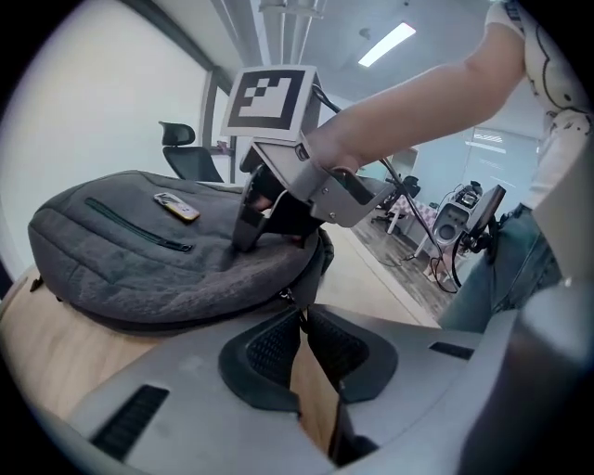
the point at (300, 186) camera depth	10 centimeters
the point at (248, 228) camera depth	14 centimeters
the point at (411, 315) camera depth	14 centimeters
the point at (364, 233) camera depth	215 centimeters
